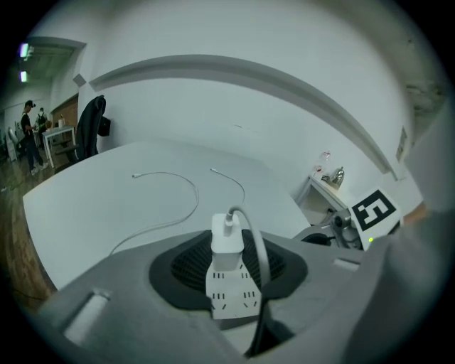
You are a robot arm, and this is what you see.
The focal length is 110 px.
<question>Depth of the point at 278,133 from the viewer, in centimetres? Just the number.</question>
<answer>87.8</answer>
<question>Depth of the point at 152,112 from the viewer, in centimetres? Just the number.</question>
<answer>90.2</answer>
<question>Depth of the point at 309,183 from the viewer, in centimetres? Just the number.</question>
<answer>100.0</answer>
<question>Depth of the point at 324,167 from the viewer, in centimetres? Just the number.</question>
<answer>92.7</answer>
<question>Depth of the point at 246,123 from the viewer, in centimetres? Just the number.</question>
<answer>87.9</answer>
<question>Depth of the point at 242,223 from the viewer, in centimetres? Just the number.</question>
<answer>25.7</answer>
